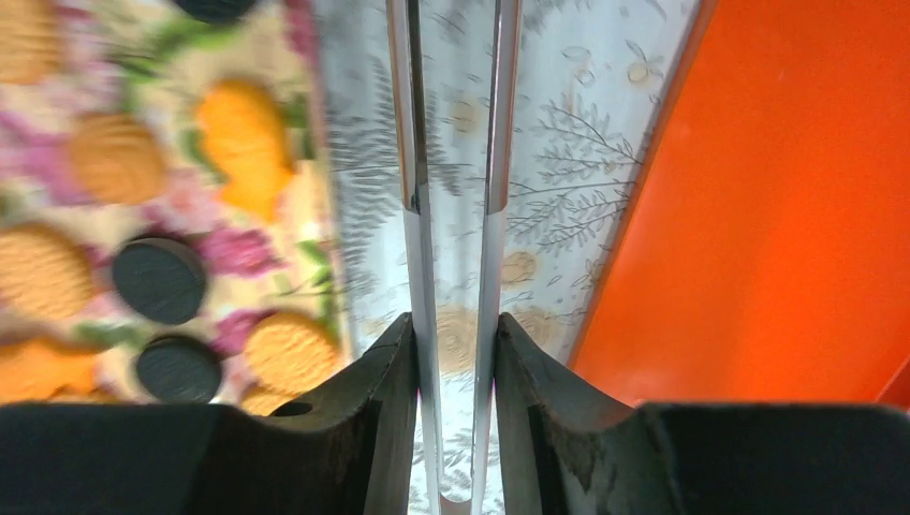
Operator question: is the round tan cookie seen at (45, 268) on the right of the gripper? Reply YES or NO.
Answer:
NO
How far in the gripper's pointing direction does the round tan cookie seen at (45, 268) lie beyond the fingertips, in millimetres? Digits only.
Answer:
56
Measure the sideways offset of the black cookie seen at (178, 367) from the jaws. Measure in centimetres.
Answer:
left: 14.9
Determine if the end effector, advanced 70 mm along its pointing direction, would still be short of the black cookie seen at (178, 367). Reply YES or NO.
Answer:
NO
